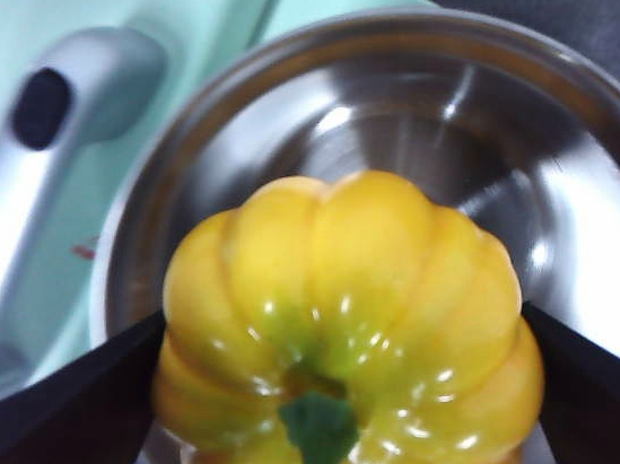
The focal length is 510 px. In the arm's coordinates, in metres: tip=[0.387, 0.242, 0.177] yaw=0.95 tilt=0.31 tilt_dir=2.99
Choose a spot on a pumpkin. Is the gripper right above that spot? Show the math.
Pumpkin: at (347, 305)
Where the gripper would land: (348, 323)
Error right in the image ≈ 0.005 m
Error up in the image ≈ 0.016 m
Image right, in the arm's axes = (cos(yaw), sin(yaw)) = (cos(0.95), sin(0.95)) = (0.582, 0.813)
Image up, in the arm's axes = (-sin(yaw), cos(yaw)) = (-0.813, 0.582)
Move = error right × image right + error up × image up = 0.005 × (0.582, 0.813) + 0.016 × (-0.813, 0.582) = (-0.010, 0.013) m
New position = tip + move = (0.387, 0.242) + (-0.010, 0.013) = (0.377, 0.255) m
Distance to move = √((-0.010)² + 0.013²) = 0.016 m
Lined up (within 0.02 m)? 0.016 < 0.02, so yes
